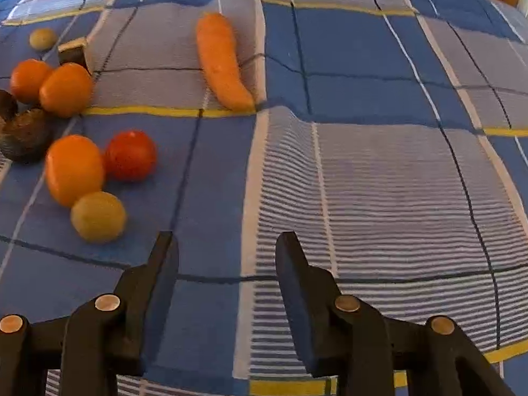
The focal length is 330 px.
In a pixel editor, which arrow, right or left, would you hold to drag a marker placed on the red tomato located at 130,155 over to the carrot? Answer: right
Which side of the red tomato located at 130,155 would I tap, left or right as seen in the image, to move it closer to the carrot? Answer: left
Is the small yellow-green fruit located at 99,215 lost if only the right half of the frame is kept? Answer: yes
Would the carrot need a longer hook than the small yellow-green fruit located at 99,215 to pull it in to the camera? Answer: yes
